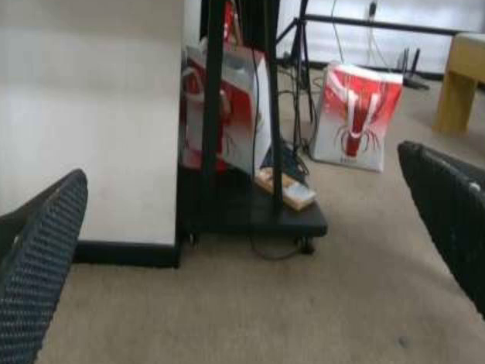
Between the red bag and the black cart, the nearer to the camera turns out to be the black cart.
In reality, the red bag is 27 cm wide.
